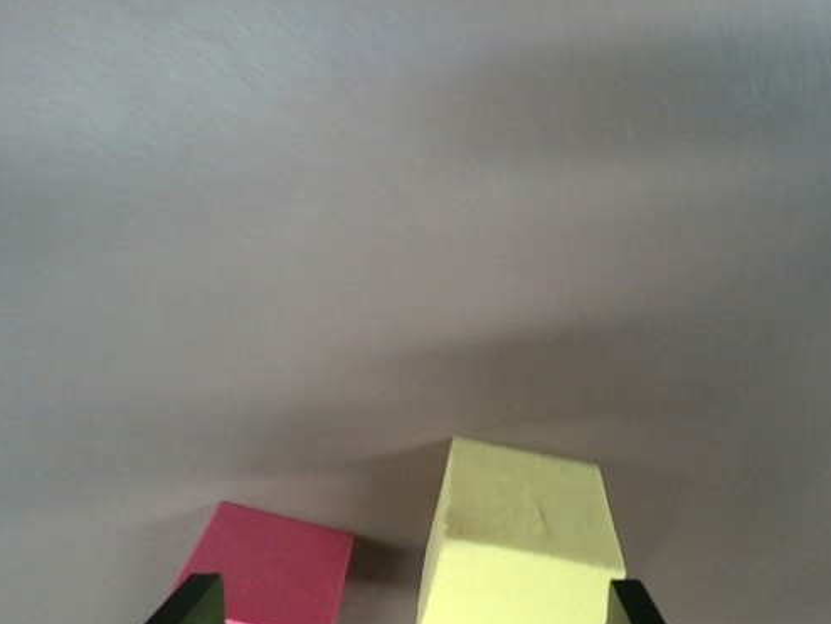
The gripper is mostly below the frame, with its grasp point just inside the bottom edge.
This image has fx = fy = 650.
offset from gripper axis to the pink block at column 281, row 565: 0.060 meters to the left, 0.025 meters down
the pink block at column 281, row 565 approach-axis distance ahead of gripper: 0.093 meters
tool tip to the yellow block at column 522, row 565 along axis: 0.040 meters
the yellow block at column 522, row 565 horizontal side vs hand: right
